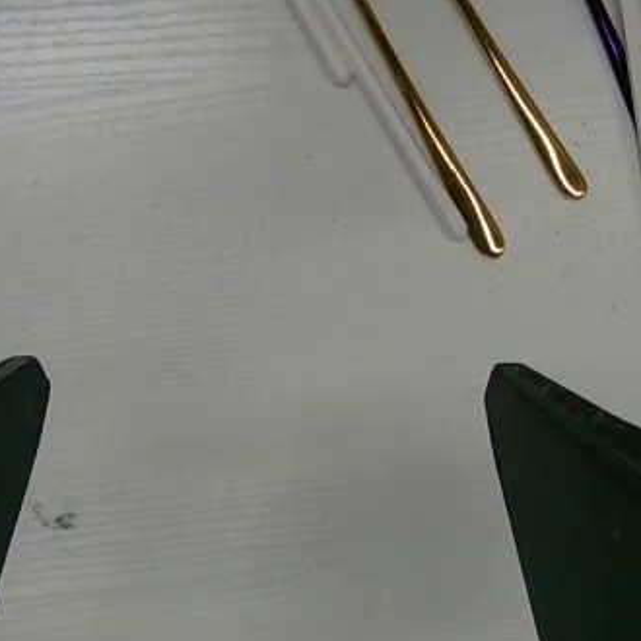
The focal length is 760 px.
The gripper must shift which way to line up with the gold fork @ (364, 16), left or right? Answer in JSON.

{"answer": "right"}

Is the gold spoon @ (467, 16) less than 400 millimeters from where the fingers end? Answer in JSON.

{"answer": true}

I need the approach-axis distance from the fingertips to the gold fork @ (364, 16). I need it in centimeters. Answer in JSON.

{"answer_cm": 17.8}

